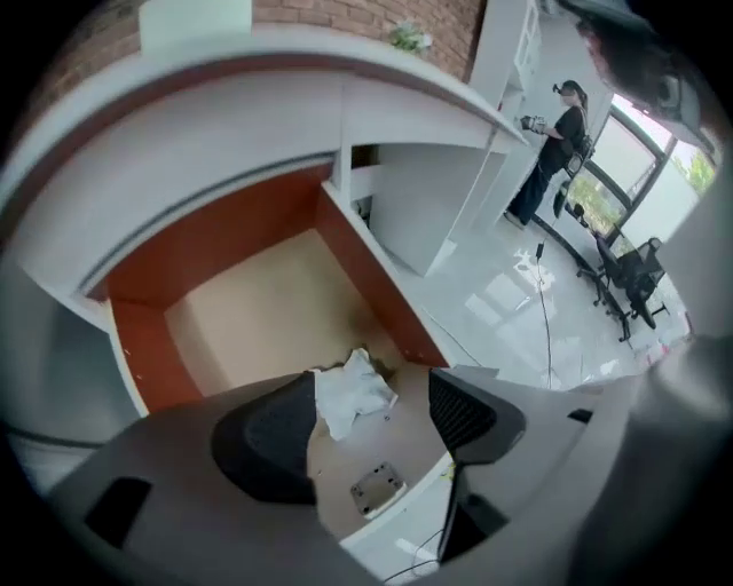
For this image, determine the depth of the spot at pixel (490, 300).
Answer:
696 millimetres
For the log: distance between the spot at pixel (459, 333) and the spot at pixel (490, 300)?
Answer:
246 millimetres
What's the straight distance from the spot at pixel (286, 387) over to the spot at pixel (470, 324)?
Answer:
737 millimetres
Find the distance between the spot at pixel (491, 333) and the camera.
Answer:
628 millimetres
Where along the depth axis is the spot at pixel (470, 324), counting from the camera?
Answer:
642 millimetres
Say the depth of the spot at pixel (513, 330).
Answer:
636 millimetres
In the actual world, the spot at pixel (505, 299) is how far from the spot at pixel (513, 330)?
Answer:
152 millimetres
How far is the spot at pixel (505, 299) from where the picture was taken?
Answer:
703 millimetres
